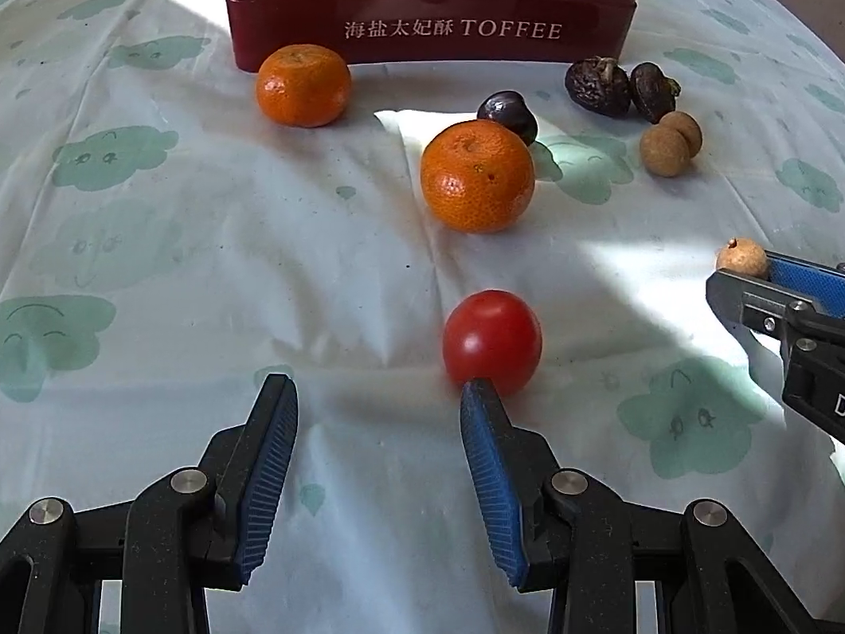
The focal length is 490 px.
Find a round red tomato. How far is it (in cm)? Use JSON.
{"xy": [491, 341], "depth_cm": 12.7}
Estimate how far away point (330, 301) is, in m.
0.160
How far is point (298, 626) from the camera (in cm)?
10.0
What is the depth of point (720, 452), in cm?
12.9
